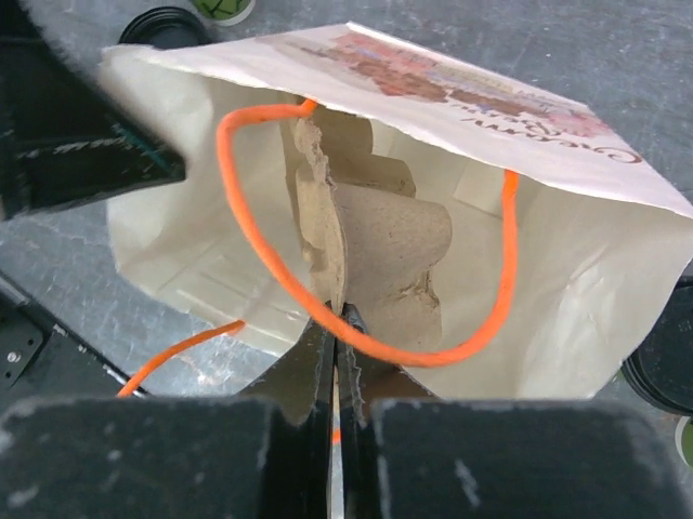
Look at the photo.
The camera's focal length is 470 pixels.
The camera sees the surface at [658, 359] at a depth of 294mm.
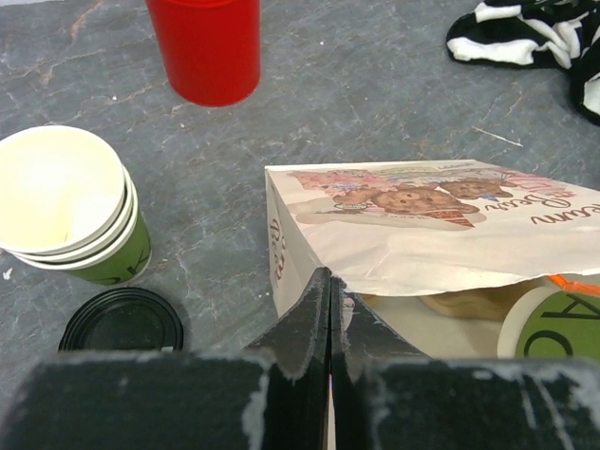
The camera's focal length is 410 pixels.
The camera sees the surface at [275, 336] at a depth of 87mm.
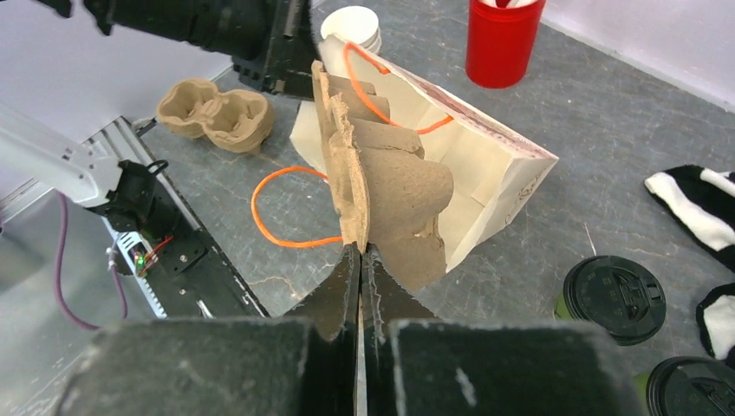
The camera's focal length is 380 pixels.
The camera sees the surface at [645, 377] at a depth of 359mm.
